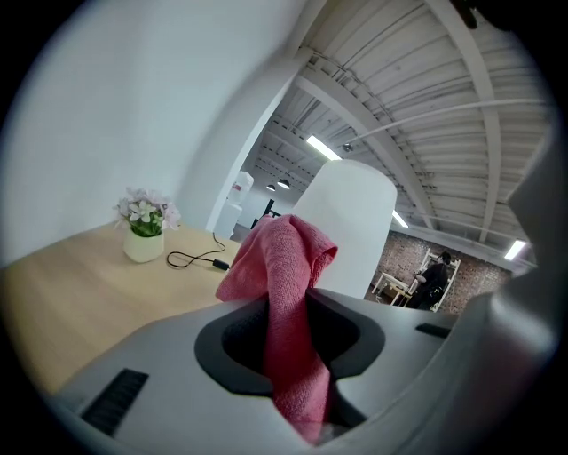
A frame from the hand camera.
Quick one: point (395, 270) nearer the lens than the fuzzy pink cloth at pixel (284, 267)?
[a] Yes [b] No
Answer: b
how far away is point (247, 207) from the fuzzy pink cloth at pixel (284, 267)
[a] 5.09 metres [b] 2.67 metres [c] 1.40 metres
Answer: a
I need to know which of point (247, 207) and point (234, 219) is farther from the camera.
[a] point (234, 219) [b] point (247, 207)
Answer: b
What's the range from the camera to point (263, 194)?
[a] 4.97 metres [b] 8.34 metres [c] 13.99 metres [d] 2.96 metres
Answer: a
